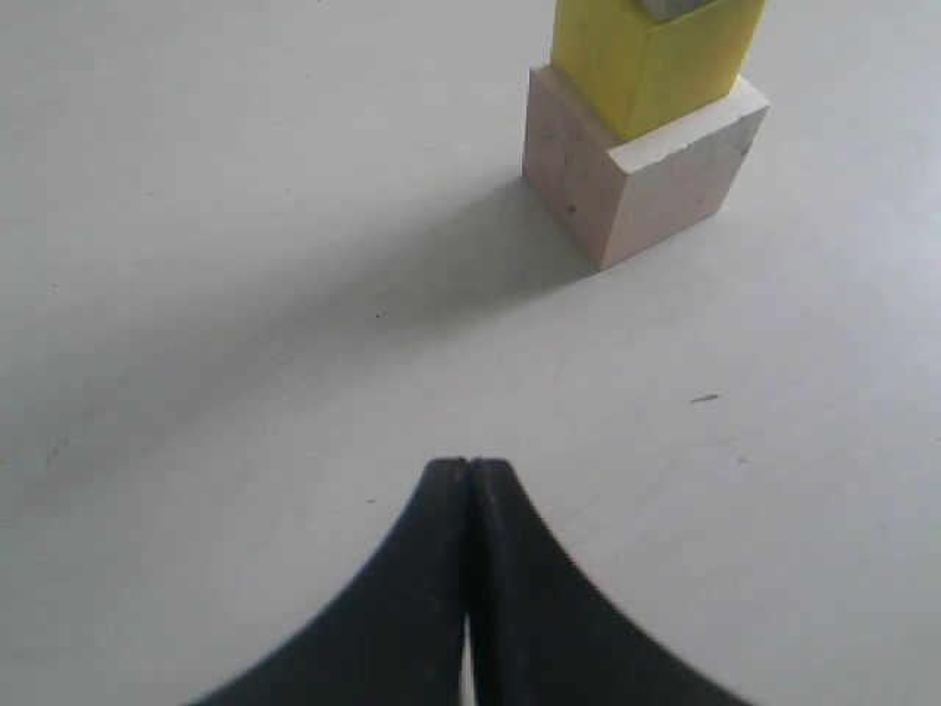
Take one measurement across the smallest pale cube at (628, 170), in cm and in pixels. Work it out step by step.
True size ≈ 10.9 cm
Endpoints: (523, 164), (734, 177)
Apparent size = sqrt((734 - 523)^2 + (177 - 164)^2) = 211 px
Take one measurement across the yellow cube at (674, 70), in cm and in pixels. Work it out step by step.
True size ≈ 7.7 cm
Endpoints: (560, 70), (737, 70)
Apparent size = 737 - 560 = 177 px
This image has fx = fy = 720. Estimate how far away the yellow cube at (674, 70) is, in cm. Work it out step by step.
Distance = focal length * true size / apparent size = 720 * 7.7 / 177 = 31.3 cm
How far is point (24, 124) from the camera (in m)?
0.436
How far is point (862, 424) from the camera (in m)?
0.339
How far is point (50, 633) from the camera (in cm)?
29.9
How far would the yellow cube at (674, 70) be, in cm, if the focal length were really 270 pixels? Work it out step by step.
Distance = focal length * true size / apparent size = 270 * 7.7 / 177 = 11.7 cm
